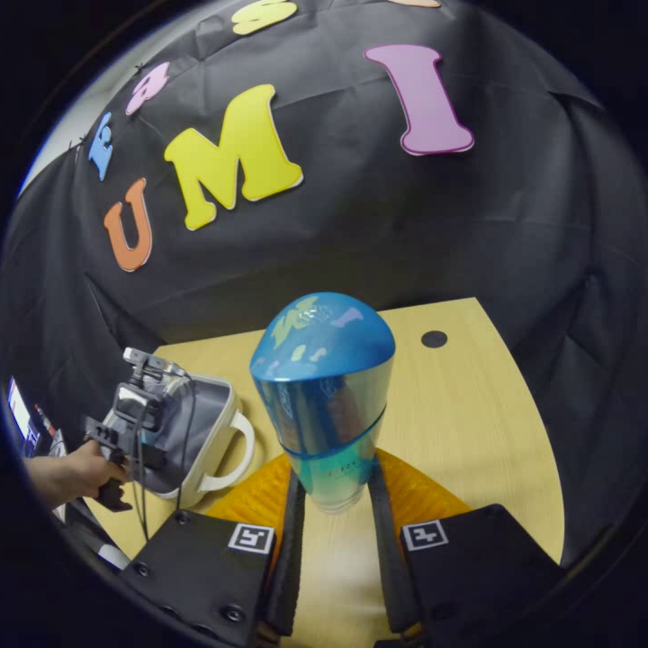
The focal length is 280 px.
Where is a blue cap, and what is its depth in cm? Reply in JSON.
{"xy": [324, 352], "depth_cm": 6.8}
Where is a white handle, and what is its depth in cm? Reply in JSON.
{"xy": [212, 482], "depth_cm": 34.7}
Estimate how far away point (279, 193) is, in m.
0.558
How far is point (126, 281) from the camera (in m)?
0.777
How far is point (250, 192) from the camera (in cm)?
56.5
